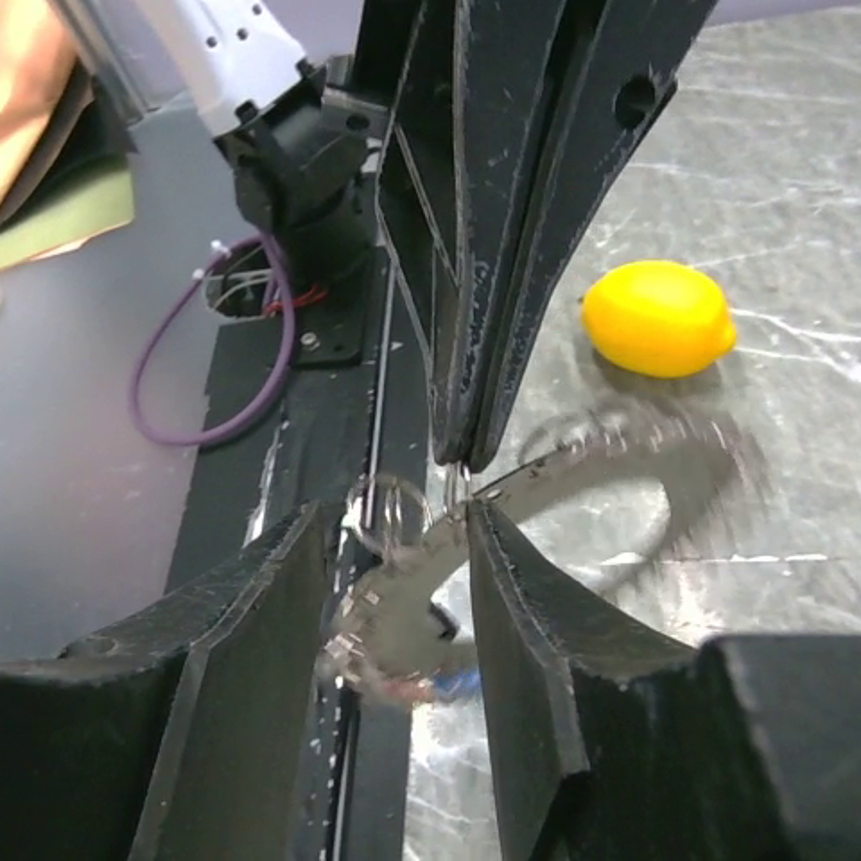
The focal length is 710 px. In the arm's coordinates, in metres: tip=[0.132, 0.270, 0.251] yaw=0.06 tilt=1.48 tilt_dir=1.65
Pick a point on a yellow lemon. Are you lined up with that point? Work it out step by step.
Yellow lemon: at (659, 318)
Going straight down, the gripper lands at: (410, 549)
Offset right in the picture ≈ 0.105 m
Offset up in the picture ≈ 0.208 m
Picture right, in the arm's axes = (cos(yaw), sin(yaw)) = (cos(0.06), sin(0.06)) = (0.998, 0.060)
Picture up, in the arm's axes = (-sin(yaw), cos(yaw)) = (-0.060, 0.998)
Move = offset right · picture right + offset up · picture up = 0.105 · (0.998, 0.060) + 0.208 · (-0.060, 0.998) = (0.092, 0.214) m
Target = tip + move = (0.132, 0.270) + (0.092, 0.214) = (0.224, 0.484) m
Length of the move = √(0.092² + 0.214²) = 0.233 m
Lined up (within 0.02 m)? 0.233 ≥ 0.02, so no
